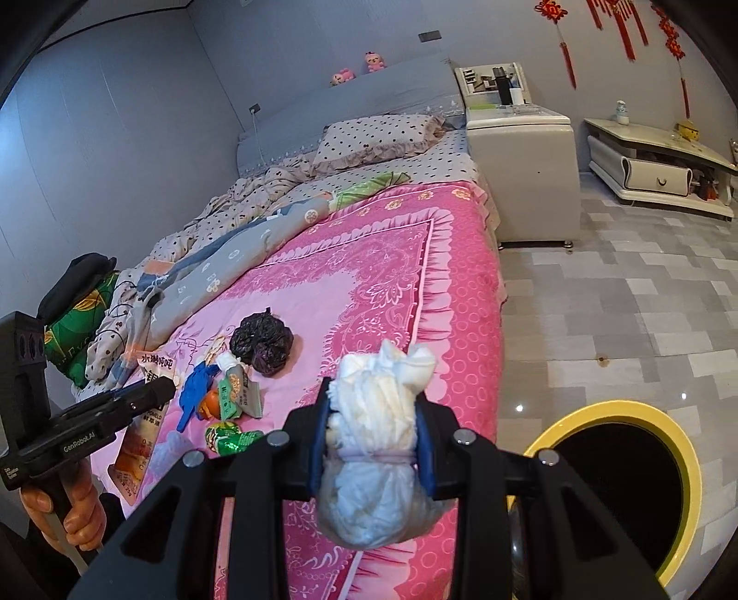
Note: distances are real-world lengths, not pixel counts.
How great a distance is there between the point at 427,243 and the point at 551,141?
86.3 cm

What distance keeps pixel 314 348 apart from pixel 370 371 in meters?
0.318

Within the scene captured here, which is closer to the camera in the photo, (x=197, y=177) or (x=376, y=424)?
(x=376, y=424)

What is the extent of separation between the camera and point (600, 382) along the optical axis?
0.622 m

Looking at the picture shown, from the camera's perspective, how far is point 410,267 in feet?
1.453

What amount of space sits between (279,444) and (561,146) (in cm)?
124.8

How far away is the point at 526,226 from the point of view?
1.081 metres

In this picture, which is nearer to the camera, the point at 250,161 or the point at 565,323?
the point at 565,323

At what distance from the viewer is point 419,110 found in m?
1.460

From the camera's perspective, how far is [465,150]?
1.027m

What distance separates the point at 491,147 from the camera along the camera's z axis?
894 mm

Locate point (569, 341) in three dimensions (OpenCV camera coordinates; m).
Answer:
(0.665, 0.087, 0.764)

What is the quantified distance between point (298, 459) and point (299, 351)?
35.2 cm

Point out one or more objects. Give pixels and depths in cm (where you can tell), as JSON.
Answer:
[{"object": "shiny green-and-yellow wrapper", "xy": [229, 437], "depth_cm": 27.1}, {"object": "band", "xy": [377, 456]}]

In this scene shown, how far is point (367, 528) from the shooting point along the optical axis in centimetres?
6.9

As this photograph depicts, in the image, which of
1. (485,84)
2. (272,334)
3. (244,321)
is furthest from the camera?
(485,84)

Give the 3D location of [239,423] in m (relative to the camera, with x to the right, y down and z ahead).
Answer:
(-0.178, 0.149, 0.340)

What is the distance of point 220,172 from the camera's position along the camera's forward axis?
2081 millimetres
